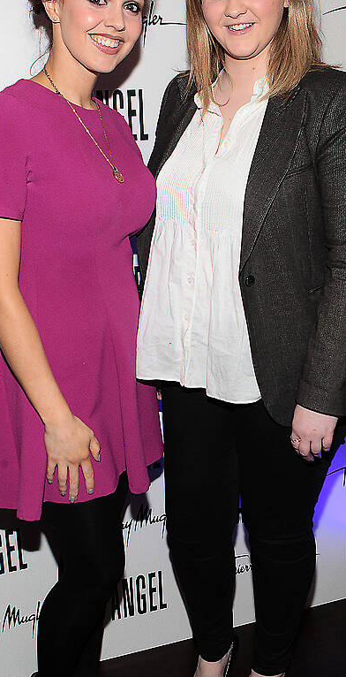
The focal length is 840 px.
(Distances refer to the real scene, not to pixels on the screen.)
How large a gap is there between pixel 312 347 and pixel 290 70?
55 cm

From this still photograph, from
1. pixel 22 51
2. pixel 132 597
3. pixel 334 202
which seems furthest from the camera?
pixel 132 597

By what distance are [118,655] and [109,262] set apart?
4.13ft

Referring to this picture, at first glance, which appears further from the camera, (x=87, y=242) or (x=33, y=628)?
(x=33, y=628)

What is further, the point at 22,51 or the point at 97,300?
the point at 22,51

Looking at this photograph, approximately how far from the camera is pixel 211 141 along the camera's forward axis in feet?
5.76

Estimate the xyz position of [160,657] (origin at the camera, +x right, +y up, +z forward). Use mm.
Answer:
(-36, -898, 2360)

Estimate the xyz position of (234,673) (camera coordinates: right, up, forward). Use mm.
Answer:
(165, -899, 2250)

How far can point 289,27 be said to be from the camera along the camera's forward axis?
1671mm

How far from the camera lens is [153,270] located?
5.99 ft

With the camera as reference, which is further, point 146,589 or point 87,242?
point 146,589

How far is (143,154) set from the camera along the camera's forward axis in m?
2.14

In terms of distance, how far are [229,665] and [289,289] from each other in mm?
1119

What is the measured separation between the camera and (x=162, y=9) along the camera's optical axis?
2071mm

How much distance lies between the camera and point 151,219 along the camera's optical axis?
1.87 m

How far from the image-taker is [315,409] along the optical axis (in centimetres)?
166

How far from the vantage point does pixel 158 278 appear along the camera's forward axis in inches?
71.5

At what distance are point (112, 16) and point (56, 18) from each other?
0.12m

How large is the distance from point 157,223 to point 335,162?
43cm

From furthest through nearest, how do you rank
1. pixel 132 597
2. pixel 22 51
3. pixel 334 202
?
pixel 132 597 → pixel 22 51 → pixel 334 202

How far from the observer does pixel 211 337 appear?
1.73 m

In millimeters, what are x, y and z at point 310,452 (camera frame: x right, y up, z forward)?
(281, -232, 1712)

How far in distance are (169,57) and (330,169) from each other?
2.35 ft
